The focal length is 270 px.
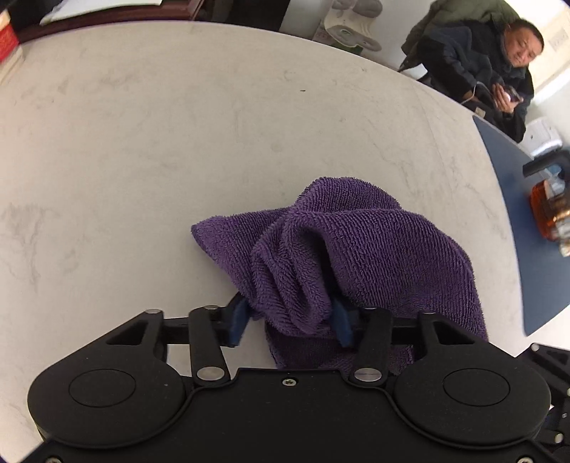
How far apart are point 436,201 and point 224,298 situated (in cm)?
23.0

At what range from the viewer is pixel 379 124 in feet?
0.847

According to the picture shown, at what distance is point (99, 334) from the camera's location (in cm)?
12.8

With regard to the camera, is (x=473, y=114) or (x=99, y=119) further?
(x=473, y=114)

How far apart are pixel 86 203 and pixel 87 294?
64mm

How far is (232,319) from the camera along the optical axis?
9.9 centimetres

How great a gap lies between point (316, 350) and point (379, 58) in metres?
2.036

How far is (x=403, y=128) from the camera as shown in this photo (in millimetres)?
271

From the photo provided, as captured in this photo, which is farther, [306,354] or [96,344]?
[306,354]

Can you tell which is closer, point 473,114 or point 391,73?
point 391,73

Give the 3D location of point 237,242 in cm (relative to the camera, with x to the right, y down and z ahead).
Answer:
(-2.8, 0.5, 14.5)

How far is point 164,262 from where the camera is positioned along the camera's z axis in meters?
0.156

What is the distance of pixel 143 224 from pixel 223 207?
0.057 m

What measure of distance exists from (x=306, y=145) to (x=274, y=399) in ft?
0.657

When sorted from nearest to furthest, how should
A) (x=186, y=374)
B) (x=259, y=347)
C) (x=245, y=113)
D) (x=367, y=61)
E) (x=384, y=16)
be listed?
(x=186, y=374)
(x=259, y=347)
(x=245, y=113)
(x=367, y=61)
(x=384, y=16)

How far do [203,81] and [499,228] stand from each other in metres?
0.406

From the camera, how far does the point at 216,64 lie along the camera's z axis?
0.717 feet

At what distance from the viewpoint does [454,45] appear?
723 millimetres

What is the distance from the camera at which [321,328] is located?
0.410 ft

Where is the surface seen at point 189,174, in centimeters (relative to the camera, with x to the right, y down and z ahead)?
(-7.0, -4.2, 17.9)

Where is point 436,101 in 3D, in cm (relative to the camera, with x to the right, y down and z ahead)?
(22.9, -20.4, 33.0)

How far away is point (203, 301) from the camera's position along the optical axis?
15.7 cm

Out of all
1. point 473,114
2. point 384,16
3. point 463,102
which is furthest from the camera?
point 384,16
